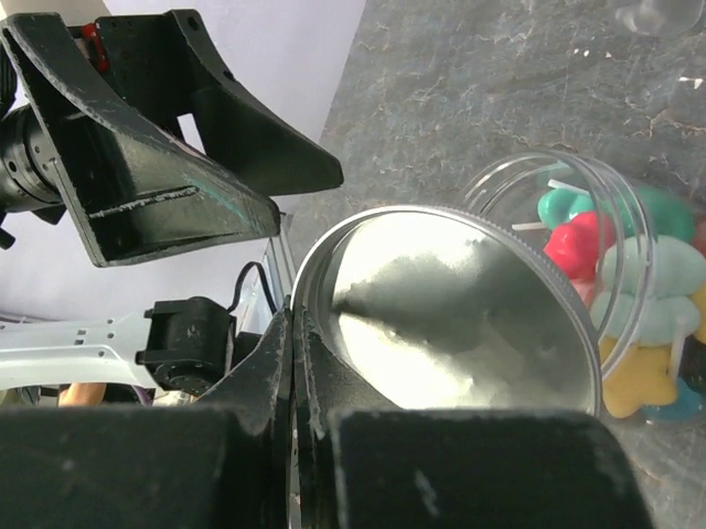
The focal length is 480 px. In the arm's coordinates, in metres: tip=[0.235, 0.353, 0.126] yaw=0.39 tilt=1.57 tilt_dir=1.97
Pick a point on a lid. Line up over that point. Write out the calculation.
Lid: pixel (447, 311)
Spot straight below the gripper: (579, 380)
Gap right in the image ≈ 0.031 m (as if seen from straight overhead; perspective puts the point's pixel left of the landing spot)
Gap up in the image ≈ -0.007 m (as if seen from straight overhead; perspective puts the point's pixel above the landing spot)
Image right, in the arm's axes = (cos(yaw), sin(yaw)) = (cos(0.39), sin(0.39)) = (0.925, 0.380)
Image up, in the arm's axes = (-sin(yaw), cos(yaw)) = (-0.380, 0.925)
Move = gap right × image right + gap up × image up = 0.031 × (0.925, 0.380) + (-0.007) × (-0.380, 0.925) = (0.031, 0.005) m
New position = tip + move = (0.235, 0.353) + (0.031, 0.005) = (0.266, 0.358) m
Length of the move = √(0.031² + 0.005²) = 0.031 m
Lined up before the move (within 0.02 m)? 0.031 ≥ 0.02, so no
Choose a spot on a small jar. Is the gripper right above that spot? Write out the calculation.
Small jar: pixel (664, 269)
Spot straight below the gripper: (579, 380)
Gap right in the image ≈ 0.065 m
Gap up in the image ≈ -0.005 m (as if seen from straight overhead; perspective puts the point's pixel above the landing spot)
Image right, in the arm's axes = (cos(yaw), sin(yaw)) = (cos(0.39), sin(0.39)) = (0.925, 0.380)
Image up, in the arm's axes = (-sin(yaw), cos(yaw)) = (-0.380, 0.925)
Move = gap right × image right + gap up × image up = 0.065 × (0.925, 0.380) + (-0.005) × (-0.380, 0.925) = (0.062, 0.020) m
New position = tip + move = (0.235, 0.353) + (0.062, 0.020) = (0.297, 0.373) m
Length of the move = √(0.062² + 0.020²) = 0.065 m
Lined up (within 0.02 m)? 0.065 ≥ 0.02, so no
